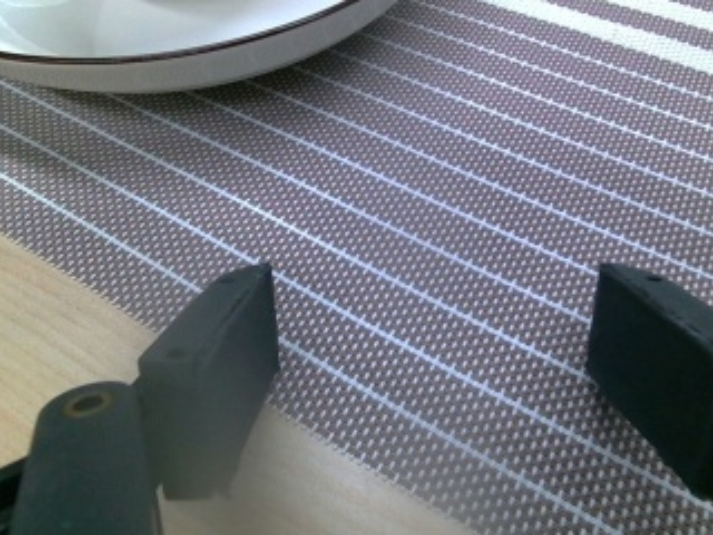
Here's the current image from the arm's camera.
sensor-to-surface at (x=415, y=181) distance	5.1 inches
depth to the surface at (x=653, y=36)	6.1 inches
the surface at (x=125, y=85) or the surface at (x=575, y=88) farther away	the surface at (x=575, y=88)
depth reading for the surface at (x=139, y=248)	5.0 inches
